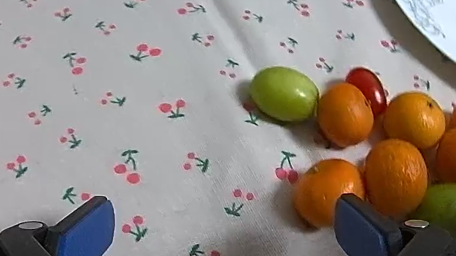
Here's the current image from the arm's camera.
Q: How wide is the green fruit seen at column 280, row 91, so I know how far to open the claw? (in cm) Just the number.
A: 3.5
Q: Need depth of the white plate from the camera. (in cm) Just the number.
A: 31.4
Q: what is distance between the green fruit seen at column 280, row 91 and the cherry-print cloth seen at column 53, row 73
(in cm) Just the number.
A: 12.8
